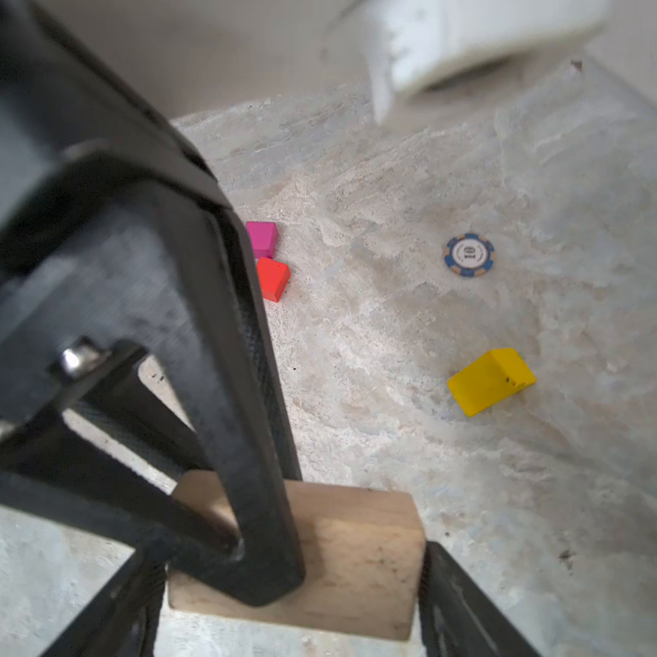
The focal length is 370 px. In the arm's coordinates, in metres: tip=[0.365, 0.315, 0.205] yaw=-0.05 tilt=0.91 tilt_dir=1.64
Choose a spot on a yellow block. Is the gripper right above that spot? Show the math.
Yellow block: pixel (497, 375)
Where the gripper would land: (282, 565)
Error right in the image ~ 0.128 m
Error up in the image ~ 0.101 m
Image right, in the arm's axes = (cos(yaw), sin(yaw)) = (cos(-0.05), sin(-0.05)) = (0.999, -0.050)
Image up, in the arm's axes = (-sin(yaw), cos(yaw)) = (0.050, 0.999)
Move = error right * image right + error up * image up = 0.128 * (0.999, -0.050) + 0.101 * (0.050, 0.999) = (0.133, 0.094) m
Target = tip + move = (0.365, 0.315) + (0.133, 0.094) = (0.498, 0.409) m
Length of the move = sqrt(0.133**2 + 0.094**2) = 0.163 m
Lined up (within 0.02 m)? 0.163 >= 0.02, so no
